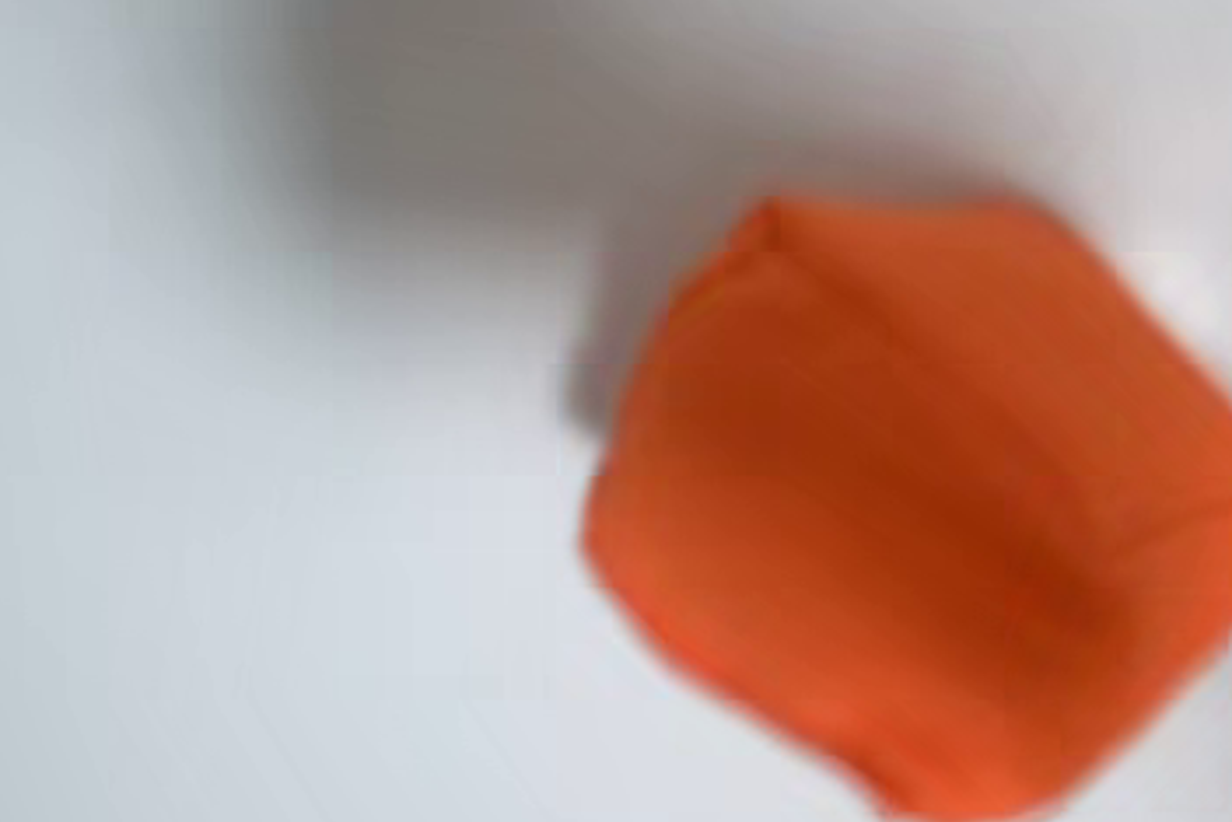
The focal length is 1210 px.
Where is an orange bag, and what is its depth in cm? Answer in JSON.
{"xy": [932, 505], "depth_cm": 12.2}
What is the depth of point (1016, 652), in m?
0.122
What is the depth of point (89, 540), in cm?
20.4
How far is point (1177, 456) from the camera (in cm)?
13.4
